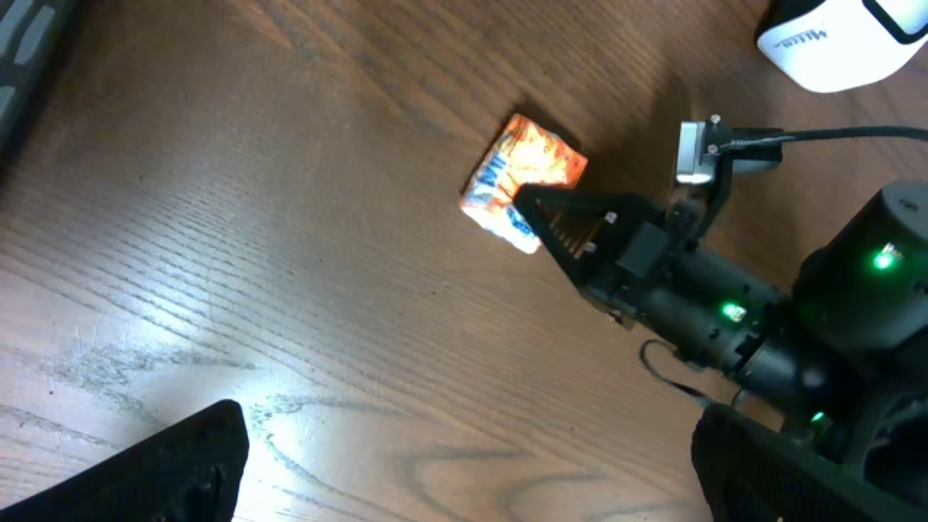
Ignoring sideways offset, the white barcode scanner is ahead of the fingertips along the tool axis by 28.3 centimeters.
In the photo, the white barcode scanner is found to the right of the gripper.
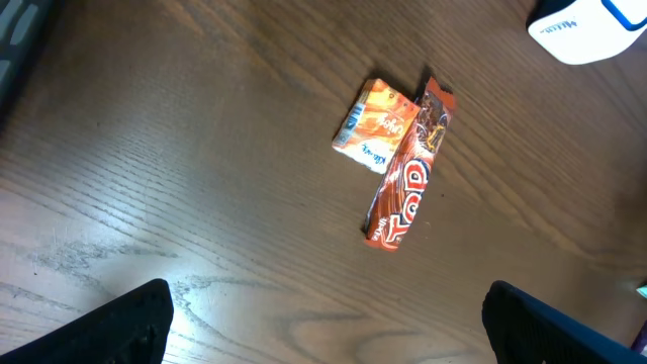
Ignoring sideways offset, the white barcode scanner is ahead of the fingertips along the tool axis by 28.3 centimeters.
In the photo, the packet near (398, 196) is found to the right of the gripper.
